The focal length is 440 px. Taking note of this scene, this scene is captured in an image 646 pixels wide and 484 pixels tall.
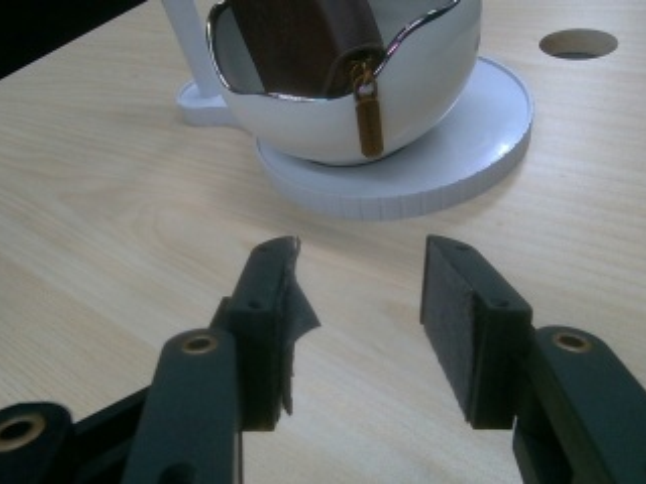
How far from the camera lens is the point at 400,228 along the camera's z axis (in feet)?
0.725

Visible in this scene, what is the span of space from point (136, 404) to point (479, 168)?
0.658ft

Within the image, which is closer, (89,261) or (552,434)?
(552,434)

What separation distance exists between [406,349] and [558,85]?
21.8 centimetres

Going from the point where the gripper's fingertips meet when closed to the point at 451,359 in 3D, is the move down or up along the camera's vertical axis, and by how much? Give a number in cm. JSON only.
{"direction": "down", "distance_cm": 1.7}

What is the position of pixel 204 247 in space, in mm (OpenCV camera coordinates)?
(-64, 3, 238)

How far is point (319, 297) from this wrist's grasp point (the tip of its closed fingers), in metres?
0.091

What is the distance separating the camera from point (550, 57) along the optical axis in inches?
12.26

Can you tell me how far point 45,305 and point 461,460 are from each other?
0.215 meters

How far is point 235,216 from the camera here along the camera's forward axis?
0.251 meters

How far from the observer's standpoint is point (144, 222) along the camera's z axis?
26.3 centimetres

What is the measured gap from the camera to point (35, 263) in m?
0.255

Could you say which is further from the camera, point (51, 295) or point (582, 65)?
point (582, 65)

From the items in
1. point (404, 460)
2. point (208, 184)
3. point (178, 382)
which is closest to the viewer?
point (178, 382)

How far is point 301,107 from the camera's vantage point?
0.186 m

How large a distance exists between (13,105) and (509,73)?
448mm

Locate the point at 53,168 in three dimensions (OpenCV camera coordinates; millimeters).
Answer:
(-204, -56, 329)

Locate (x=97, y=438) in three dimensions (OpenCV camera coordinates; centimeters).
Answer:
(-3.2, 2.8, 6.3)

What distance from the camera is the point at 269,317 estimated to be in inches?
2.86

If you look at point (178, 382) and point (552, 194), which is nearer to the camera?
point (178, 382)

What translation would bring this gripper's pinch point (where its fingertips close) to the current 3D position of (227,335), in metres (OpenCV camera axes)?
(-0.024, 0.009, -0.042)

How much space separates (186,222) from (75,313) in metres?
0.075

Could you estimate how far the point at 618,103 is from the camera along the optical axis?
261 mm

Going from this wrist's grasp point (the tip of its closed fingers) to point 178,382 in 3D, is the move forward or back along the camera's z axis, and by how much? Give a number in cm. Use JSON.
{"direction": "back", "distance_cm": 5.2}

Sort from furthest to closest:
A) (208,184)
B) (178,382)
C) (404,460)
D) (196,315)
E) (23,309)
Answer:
(208,184)
(23,309)
(196,315)
(404,460)
(178,382)

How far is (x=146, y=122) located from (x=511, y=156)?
0.901 feet

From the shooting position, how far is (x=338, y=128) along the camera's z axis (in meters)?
0.190
